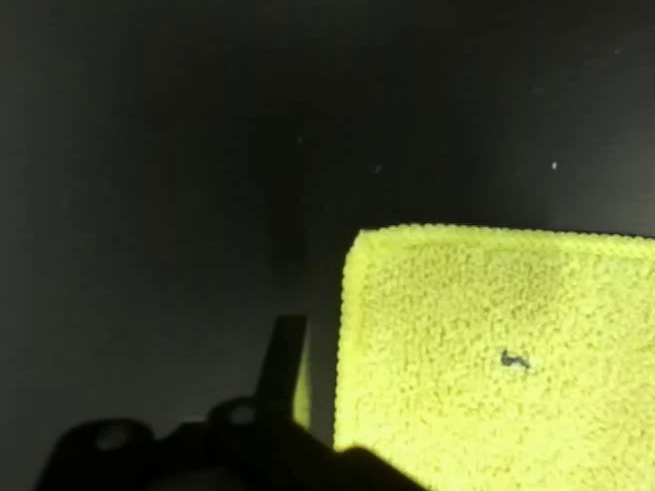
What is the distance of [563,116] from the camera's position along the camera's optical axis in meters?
0.18

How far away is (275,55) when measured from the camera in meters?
0.17

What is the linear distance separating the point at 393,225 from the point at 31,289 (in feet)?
0.30

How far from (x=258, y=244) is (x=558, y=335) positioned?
82 mm

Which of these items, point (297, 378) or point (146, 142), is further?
point (146, 142)

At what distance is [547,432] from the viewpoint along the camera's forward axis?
0.20m

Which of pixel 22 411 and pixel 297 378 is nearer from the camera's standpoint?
pixel 297 378

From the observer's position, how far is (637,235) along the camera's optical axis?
0.629 ft

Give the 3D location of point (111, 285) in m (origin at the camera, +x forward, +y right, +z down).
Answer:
(0.185, -0.053, 0.010)

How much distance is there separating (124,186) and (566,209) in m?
0.11

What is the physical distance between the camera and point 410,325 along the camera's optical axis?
0.622ft

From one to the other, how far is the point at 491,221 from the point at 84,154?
102 mm

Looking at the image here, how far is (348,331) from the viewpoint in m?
0.19

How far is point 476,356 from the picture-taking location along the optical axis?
192 millimetres

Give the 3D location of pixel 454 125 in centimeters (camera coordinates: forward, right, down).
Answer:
(18.1, 3.2, -3.0)

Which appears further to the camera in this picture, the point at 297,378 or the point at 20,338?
the point at 20,338

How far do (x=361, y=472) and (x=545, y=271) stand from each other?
10.8 cm

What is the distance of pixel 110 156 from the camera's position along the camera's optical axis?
177mm

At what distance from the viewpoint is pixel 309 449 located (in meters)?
0.11

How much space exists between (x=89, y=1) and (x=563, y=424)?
0.16 meters

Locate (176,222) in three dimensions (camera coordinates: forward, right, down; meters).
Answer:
(0.182, -0.037, -0.006)
